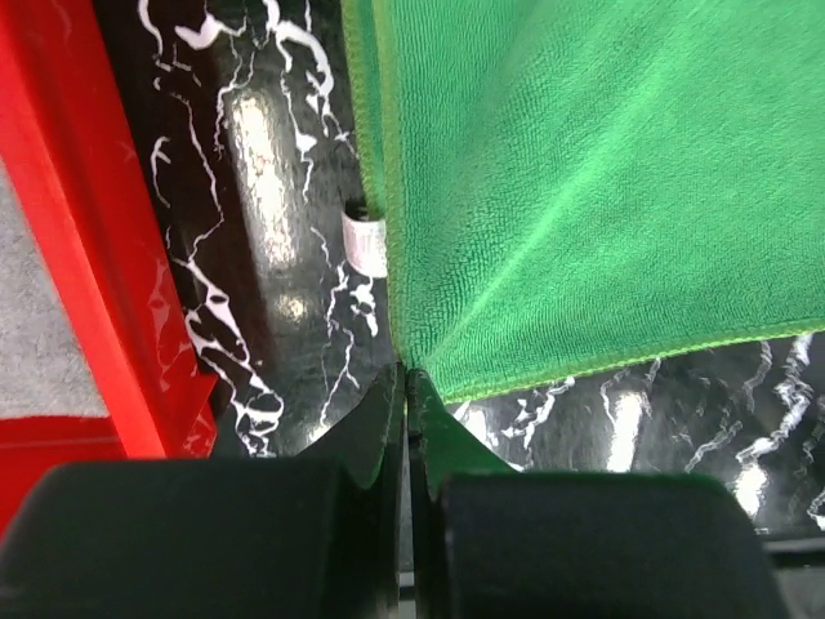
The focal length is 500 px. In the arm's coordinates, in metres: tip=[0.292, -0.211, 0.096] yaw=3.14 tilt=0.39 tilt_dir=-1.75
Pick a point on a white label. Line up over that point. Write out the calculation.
White label: at (365, 237)
Going straight down, the gripper lands at: (404, 348)
Gap right in the picture ≈ -0.013 m
Gap up in the picture ≈ 0.019 m
Picture right, in the arm's axes = (cos(yaw), sin(yaw)) = (cos(3.14), sin(3.14)) = (-1.000, 0.002)
Picture up, in the arm's axes = (-sin(yaw), cos(yaw)) = (-0.002, -1.000)
Move = gap right * picture right + gap up * picture up = -0.013 * (-1.000, 0.002) + 0.019 * (-0.002, -1.000) = (0.013, -0.019) m
New position = tip + move = (0.292, -0.211) + (0.013, -0.019) = (0.305, -0.230) m
Distance to move = sqrt(0.013^2 + (-0.019)^2) = 0.023 m
Lined up before moving (within 0.02 m)? 0.023 >= 0.02, so no
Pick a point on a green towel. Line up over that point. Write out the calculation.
Green towel: at (594, 173)
Going straight down, the gripper lands at: (404, 348)
Gap right in the picture ≈ 0.073 m
Gap up in the picture ≈ 0.048 m
Picture right, in the arm's axes = (cos(yaw), sin(yaw)) = (cos(3.14), sin(3.14)) = (-1.000, 0.002)
Picture up, in the arm's axes = (-sin(yaw), cos(yaw)) = (-0.002, -1.000)
Move = gap right * picture right + gap up * picture up = 0.073 * (-1.000, 0.002) + 0.048 * (-0.002, -1.000) = (-0.073, -0.048) m
New position = tip + move = (0.292, -0.211) + (-0.073, -0.048) = (0.219, -0.259) m
Distance to move = sqrt((-0.073)^2 + (-0.048)^2) = 0.087 m
Lined up before moving (within 0.02 m)? 0.087 >= 0.02, so no
